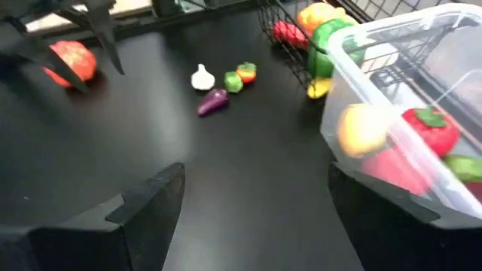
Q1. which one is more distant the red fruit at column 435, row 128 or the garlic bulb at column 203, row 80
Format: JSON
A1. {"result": "garlic bulb"}

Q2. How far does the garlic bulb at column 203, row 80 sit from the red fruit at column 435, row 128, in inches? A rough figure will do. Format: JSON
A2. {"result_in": 13}

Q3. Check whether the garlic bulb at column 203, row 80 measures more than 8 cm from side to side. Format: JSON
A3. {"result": false}

